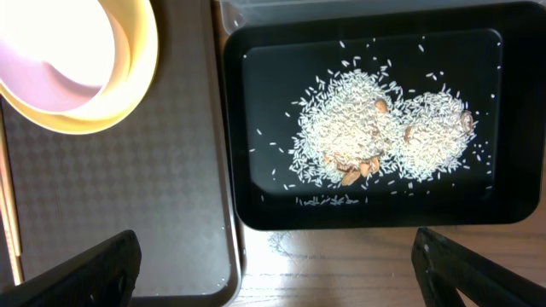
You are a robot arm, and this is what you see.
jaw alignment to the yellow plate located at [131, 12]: Left 14 centimeters, up 8 centimeters
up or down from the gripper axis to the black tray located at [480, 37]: Up
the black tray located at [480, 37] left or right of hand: Right
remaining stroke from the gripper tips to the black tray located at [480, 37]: 21 centimeters
